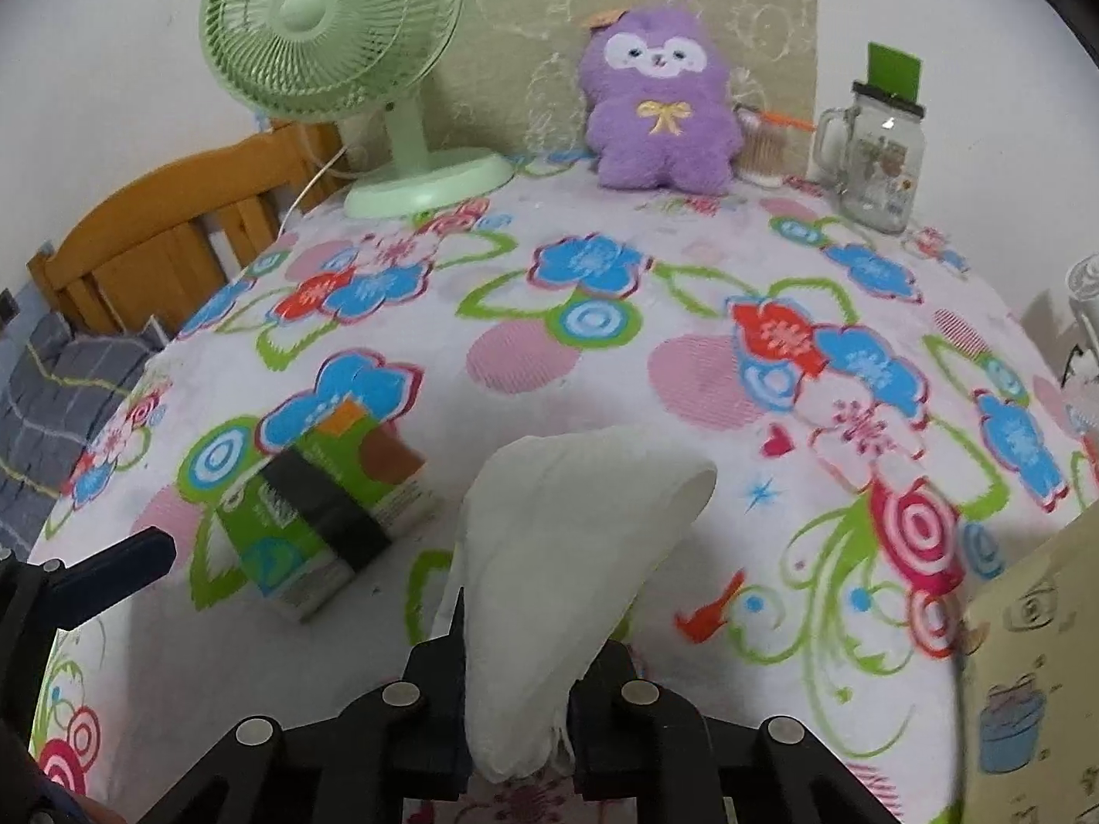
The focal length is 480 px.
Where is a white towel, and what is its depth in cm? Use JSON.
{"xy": [566, 523], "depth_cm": 8.1}
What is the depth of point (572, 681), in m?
0.081
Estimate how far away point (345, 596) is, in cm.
15.4
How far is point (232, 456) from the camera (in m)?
0.205
